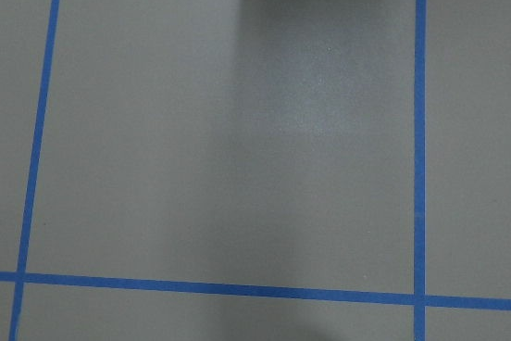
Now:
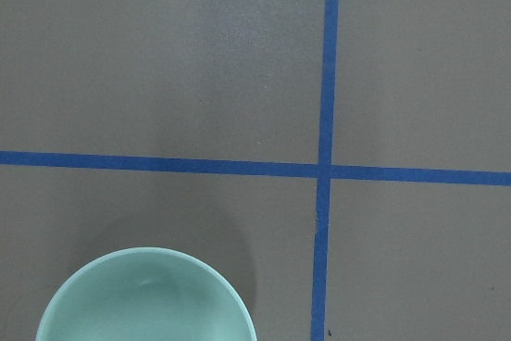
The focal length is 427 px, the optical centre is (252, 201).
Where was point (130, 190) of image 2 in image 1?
[264, 313]
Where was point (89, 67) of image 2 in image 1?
[232, 218]
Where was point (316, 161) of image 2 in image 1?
[412, 292]
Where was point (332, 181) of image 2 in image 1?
[427, 308]
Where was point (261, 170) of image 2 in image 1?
[367, 298]
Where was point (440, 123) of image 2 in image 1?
out of view
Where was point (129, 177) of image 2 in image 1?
[263, 303]
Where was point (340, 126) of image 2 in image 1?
[431, 263]
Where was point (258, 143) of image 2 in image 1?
[364, 276]
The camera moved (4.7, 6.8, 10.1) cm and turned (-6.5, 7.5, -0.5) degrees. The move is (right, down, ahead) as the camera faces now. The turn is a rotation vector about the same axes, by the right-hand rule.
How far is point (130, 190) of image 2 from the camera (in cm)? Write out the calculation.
Same point in image 1: (264, 313)
Lens distortion: small
With the camera's turn undone = (264, 313) rotated by (6.5, -7.5, 0.5) degrees = (207, 263)
Disparity in x = 207 - 130 = 77 px
Pixels from centre = 207 - 252 = -45 px
Depth = (focal length * move right - pixels from centre * move ahead) / disparity = (427 * 4.7 - (-45) * 10.1) / 77 = (2006.9 - (-454.5)) / 77 = 2461.4 / 77 = 32.0 cm
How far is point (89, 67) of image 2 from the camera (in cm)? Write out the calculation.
Same point in image 1: (232, 218)
Lens distortion: small
With the camera's turn undone = (232, 218) rotated by (6.5, -7.5, 0.5) degrees = (175, 169)
Disparity in y = 169 - 67 = 102 px
Pixels from centre = 169 - 201 = -32 px
Depth = (focal length * move down - pixels from centre * move ahead) / disparity = (427 * 6.8 - (-32) * 10.1) / 102 = (2903.6 - (-323.2)) / 102 = 3226.8 / 102 = 31.6 cm
